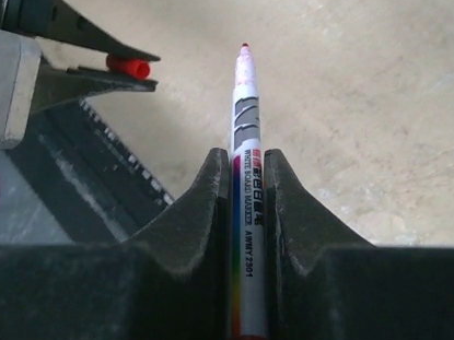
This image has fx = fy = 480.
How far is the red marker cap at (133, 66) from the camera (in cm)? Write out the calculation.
Real size: about 3.0 cm
Edges: (106, 58), (149, 72)
Size in the image = sqrt((149 - 106)^2 + (72 - 58)^2) = 45 px
Depth = focal length * real size / size in the image = 480 * 3.0 / 45 = 32.0 cm
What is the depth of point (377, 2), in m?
0.374
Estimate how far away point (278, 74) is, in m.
0.403
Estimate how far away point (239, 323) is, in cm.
9.5
